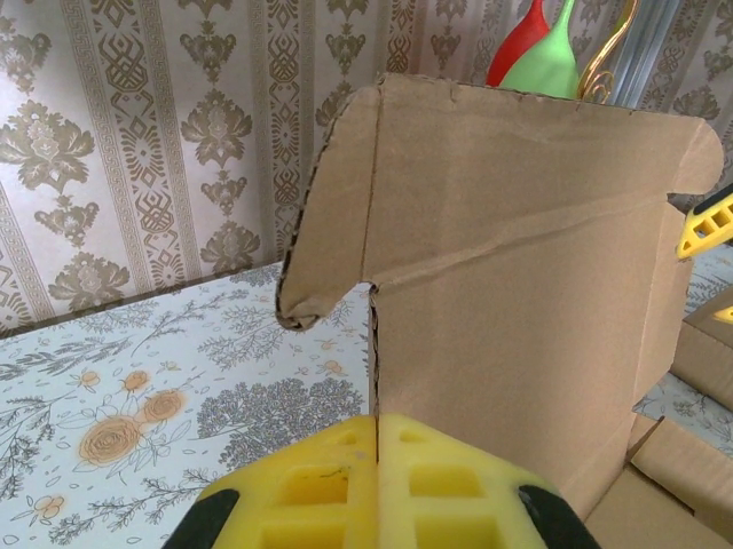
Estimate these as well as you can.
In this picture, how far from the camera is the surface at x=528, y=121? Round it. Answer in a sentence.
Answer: In this image, the depth of the surface at x=528, y=121 is roughly 5 inches.
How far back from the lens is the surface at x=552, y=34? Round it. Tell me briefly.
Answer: The depth of the surface at x=552, y=34 is 15 inches.
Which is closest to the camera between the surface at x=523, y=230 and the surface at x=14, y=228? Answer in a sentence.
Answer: Between the surface at x=523, y=230 and the surface at x=14, y=228, the one closer to the camera is the surface at x=523, y=230.
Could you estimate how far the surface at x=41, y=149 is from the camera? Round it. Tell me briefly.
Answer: The surface at x=41, y=149 sits 14 inches from the camera.
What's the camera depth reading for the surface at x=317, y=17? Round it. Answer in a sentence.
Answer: The surface at x=317, y=17 lies at roughly 17 inches from the camera.
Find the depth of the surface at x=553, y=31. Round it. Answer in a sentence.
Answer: In camera coordinates, the surface at x=553, y=31 has a depth of 15 inches.
